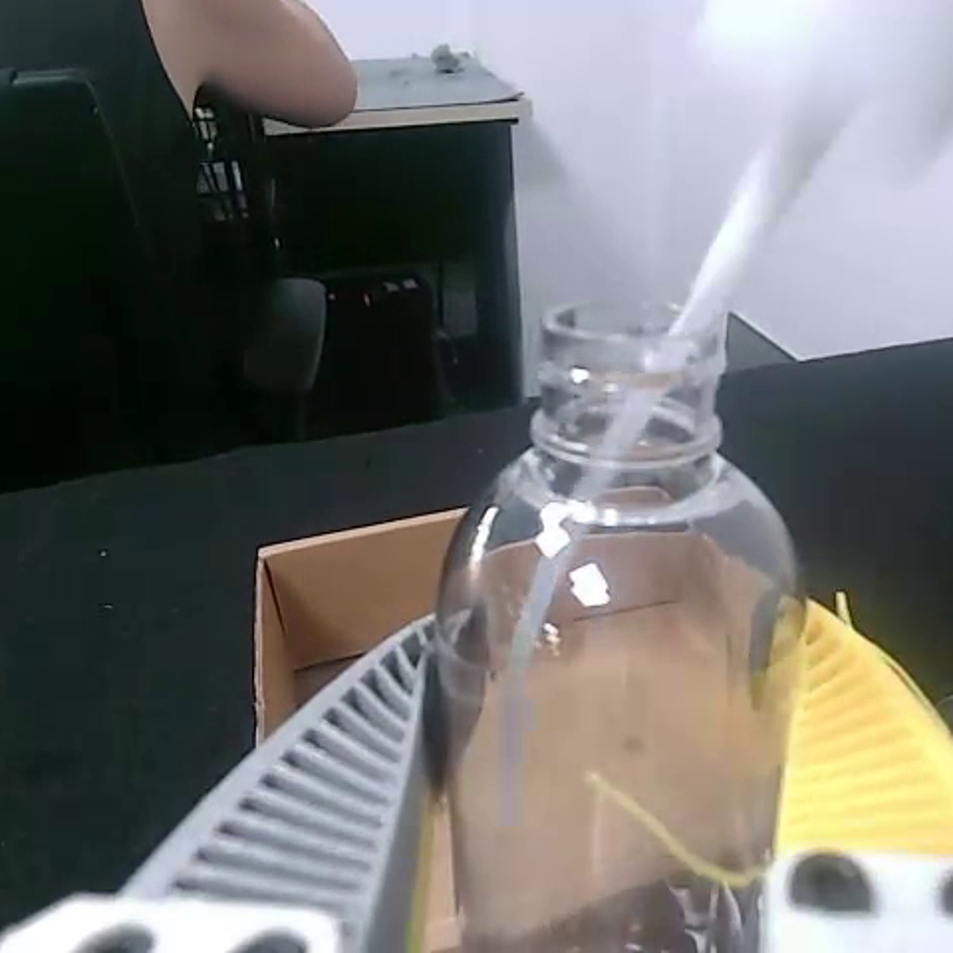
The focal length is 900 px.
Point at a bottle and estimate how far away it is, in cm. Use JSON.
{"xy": [610, 753], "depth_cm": 9.7}
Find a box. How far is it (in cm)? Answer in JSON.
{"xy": [336, 594], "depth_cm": 31.3}
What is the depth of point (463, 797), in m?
0.105
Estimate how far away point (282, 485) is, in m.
0.445
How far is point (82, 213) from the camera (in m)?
0.559
